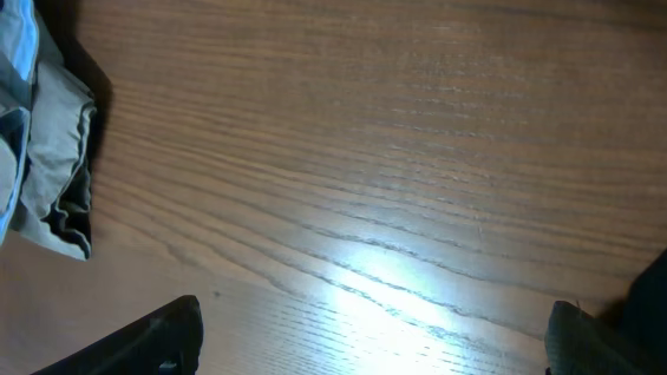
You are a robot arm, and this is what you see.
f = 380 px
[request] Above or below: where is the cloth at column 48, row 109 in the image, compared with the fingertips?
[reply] In the image, the cloth at column 48, row 109 is above the fingertips.
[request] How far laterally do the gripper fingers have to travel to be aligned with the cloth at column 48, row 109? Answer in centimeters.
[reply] Something like 24.2 cm left.
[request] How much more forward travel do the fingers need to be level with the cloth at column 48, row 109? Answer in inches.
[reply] Estimated 8.1 in.
